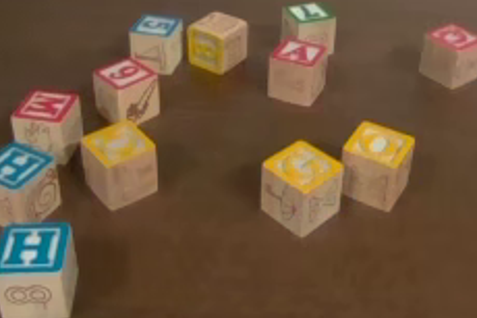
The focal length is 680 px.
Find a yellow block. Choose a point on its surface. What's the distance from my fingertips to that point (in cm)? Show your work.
Where the fingertips would meet: pixel (218, 300), depth ≈ 9.5 cm
Yellow block: pixel (303, 167), depth ≈ 34.2 cm
Ahead = object depth - fingertip depth = 34.2 - 9.5 = 24.7 cm
Right of the fingertips ≈ 4.1 cm
Down from the fingertips ≈ 2.0 cm
Total distance = sqrt(ahead^2 + right^2 + down^2) = sqrt(24.7^2 + 4.1^2 + 2.0^2) = 25.1 cm
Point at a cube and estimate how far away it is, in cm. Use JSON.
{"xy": [32, 271], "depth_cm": 28.3}
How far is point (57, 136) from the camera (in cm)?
38.1
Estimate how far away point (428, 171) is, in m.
0.38
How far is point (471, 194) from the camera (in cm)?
36.5
